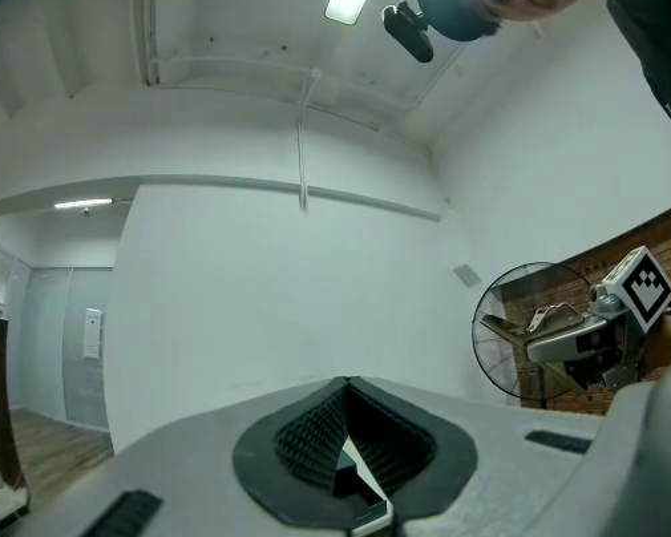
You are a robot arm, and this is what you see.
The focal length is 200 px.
From where this photo was taken, how far away is the surface at x=412, y=213?
A) 1.60 metres
B) 7.15 metres
C) 3.38 metres
=> A) 1.60 metres
From where this photo was taken, how far away is the surface at x=444, y=290?
A) 2.53 metres
B) 1.43 metres
=> B) 1.43 metres
From where this photo was taken, how far away is the surface at x=354, y=105?
A) 1.79 metres
B) 3.84 metres
=> A) 1.79 metres
From where this photo was taken, how far away is the surface at x=529, y=246?
A) 1.12 metres
B) 2.17 metres
=> A) 1.12 metres
From where this photo was taken, how far away is the surface at x=315, y=322?
A) 1.54 metres
B) 1.01 metres
=> B) 1.01 metres
From where this photo was taken, how far away is the surface at x=363, y=335?
A) 2.02 metres
B) 1.07 metres
=> B) 1.07 metres
Estimate how far from the lens the surface at x=408, y=290 is.
A) 1.30 metres
B) 0.91 metres
=> A) 1.30 metres
How far would I have to move to get from the surface at x=529, y=246 to the surface at x=412, y=213 in a straight line?
A) 0.28 metres
B) 0.52 metres
C) 0.96 metres
=> C) 0.96 metres
